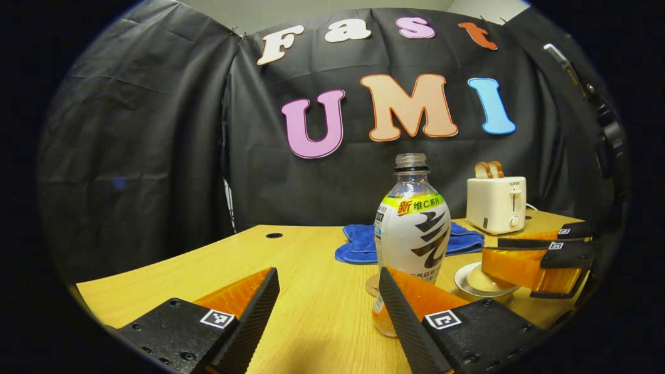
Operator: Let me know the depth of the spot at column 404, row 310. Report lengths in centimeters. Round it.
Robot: Around 8 cm.
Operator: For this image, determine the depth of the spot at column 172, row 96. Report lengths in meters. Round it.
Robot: Around 0.57 m.
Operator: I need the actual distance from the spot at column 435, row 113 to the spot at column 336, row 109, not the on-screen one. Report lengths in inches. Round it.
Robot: About 15 in apart.
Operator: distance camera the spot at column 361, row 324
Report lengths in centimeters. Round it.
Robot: That's 17 cm.
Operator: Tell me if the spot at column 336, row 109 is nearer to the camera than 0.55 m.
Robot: No
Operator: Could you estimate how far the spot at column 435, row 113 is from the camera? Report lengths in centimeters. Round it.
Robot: It's about 65 cm away.
